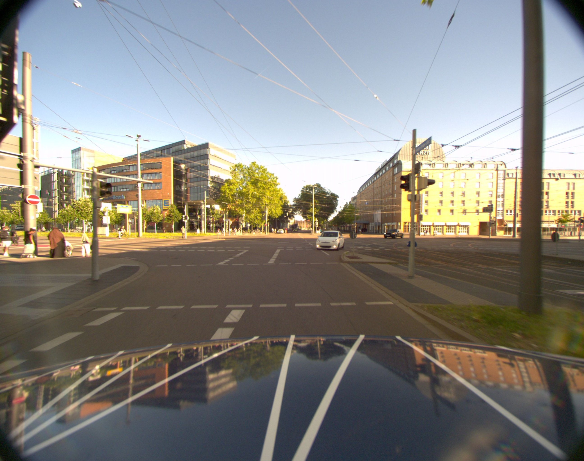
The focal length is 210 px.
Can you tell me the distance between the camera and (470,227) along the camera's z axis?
62137 mm

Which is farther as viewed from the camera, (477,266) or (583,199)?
(583,199)

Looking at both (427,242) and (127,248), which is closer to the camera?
(127,248)

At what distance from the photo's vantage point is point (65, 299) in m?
5.15

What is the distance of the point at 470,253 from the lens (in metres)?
13.5

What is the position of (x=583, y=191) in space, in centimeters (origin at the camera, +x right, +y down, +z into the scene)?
(8818, -1240, 6219)

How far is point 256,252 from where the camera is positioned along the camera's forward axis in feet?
47.2

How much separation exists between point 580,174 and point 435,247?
293 ft

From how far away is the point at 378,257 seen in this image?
1157cm

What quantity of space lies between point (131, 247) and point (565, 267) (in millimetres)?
27266

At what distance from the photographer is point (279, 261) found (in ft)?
34.5

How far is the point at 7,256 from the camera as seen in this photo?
12.1m

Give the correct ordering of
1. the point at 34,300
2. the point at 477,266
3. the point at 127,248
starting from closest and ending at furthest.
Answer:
1. the point at 34,300
2. the point at 477,266
3. the point at 127,248

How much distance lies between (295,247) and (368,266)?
31.0 ft

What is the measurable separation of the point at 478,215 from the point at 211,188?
80481 millimetres

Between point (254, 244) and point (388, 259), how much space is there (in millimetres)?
12839

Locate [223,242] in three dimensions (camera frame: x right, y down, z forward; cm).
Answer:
(-792, 108, 2340)

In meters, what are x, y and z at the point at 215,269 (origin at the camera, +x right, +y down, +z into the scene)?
(-3.37, 1.58, 8.95)

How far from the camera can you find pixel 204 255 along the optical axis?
42.9ft

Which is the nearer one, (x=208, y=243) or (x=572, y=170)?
(x=208, y=243)

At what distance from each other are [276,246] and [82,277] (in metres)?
12.9

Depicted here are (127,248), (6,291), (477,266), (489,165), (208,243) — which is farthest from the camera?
(489,165)

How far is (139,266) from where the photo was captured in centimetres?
998
